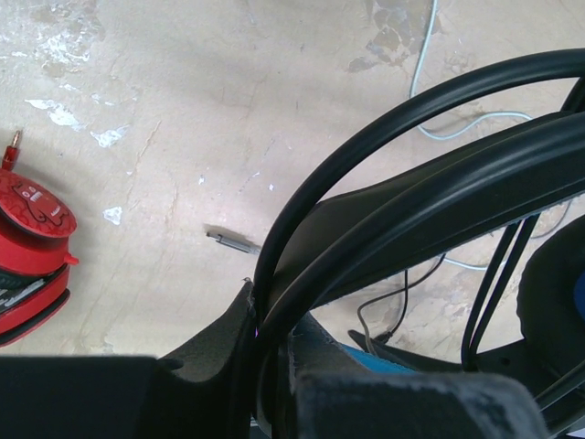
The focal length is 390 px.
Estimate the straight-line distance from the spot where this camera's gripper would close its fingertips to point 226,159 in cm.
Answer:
25.4

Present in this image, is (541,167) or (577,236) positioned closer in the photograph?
(541,167)

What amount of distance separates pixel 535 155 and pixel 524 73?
25mm

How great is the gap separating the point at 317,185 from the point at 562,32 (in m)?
0.537

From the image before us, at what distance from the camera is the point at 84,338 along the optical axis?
0.392 metres

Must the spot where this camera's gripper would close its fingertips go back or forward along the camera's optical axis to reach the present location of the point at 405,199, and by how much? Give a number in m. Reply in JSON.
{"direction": "back", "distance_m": 0.062}

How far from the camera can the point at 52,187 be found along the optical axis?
1.096ft

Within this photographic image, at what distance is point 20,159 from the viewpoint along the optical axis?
319 mm

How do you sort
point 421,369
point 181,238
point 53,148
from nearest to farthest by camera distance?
point 53,148
point 421,369
point 181,238

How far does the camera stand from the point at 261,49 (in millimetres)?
357

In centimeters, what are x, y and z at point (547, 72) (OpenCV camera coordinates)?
(6.0, -3.4, 9.1)

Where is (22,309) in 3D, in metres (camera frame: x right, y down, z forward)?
(-0.193, 0.064, 0.280)

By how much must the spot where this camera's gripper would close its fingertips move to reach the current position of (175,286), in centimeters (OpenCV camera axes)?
(-11.6, 4.3, 25.9)

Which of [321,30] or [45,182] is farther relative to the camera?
[321,30]

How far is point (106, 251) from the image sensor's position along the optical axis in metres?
0.370

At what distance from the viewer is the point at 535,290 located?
18.8cm

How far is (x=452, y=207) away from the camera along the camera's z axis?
0.092 metres

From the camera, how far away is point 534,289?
18.9 cm

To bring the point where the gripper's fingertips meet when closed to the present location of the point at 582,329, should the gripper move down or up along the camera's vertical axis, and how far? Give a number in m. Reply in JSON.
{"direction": "down", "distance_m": 0.023}

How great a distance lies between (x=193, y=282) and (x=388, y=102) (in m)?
0.282

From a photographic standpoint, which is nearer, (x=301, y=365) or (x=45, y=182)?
(x=301, y=365)

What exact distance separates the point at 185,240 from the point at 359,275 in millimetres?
319

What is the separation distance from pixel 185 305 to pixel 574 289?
34.9 cm

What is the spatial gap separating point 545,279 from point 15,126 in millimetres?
377

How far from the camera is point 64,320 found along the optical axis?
37.8 cm

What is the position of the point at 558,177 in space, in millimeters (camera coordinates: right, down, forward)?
(60, -9, 88)

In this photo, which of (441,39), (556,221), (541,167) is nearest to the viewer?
(541,167)
